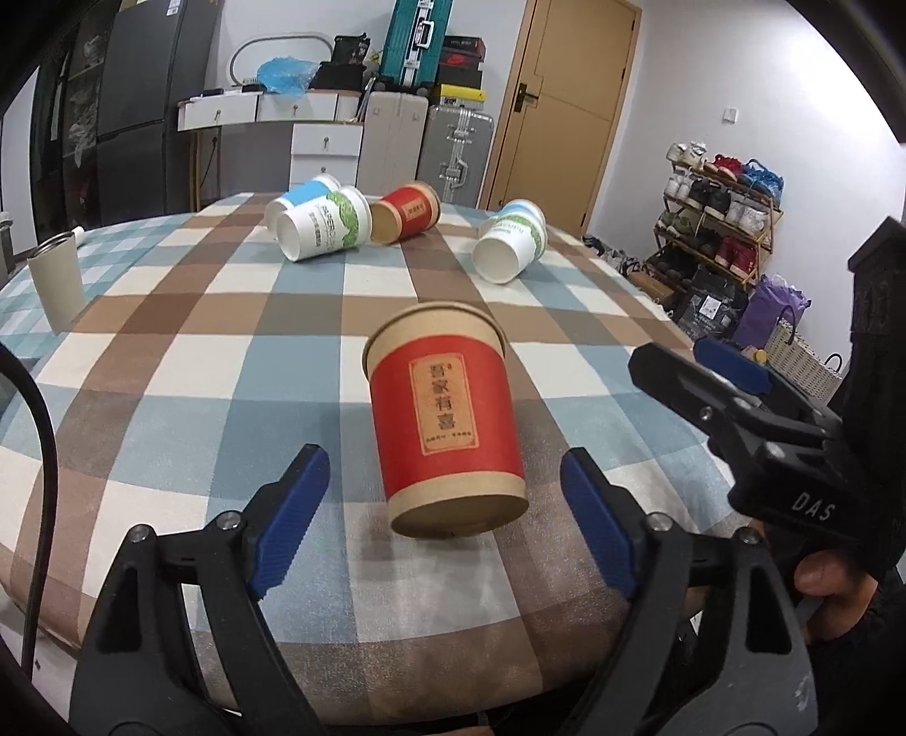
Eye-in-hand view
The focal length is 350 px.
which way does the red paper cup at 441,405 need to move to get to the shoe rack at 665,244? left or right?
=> right
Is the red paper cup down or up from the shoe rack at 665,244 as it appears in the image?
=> down
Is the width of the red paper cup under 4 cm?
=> no
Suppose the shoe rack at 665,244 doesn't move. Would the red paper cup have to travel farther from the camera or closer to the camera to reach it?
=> farther
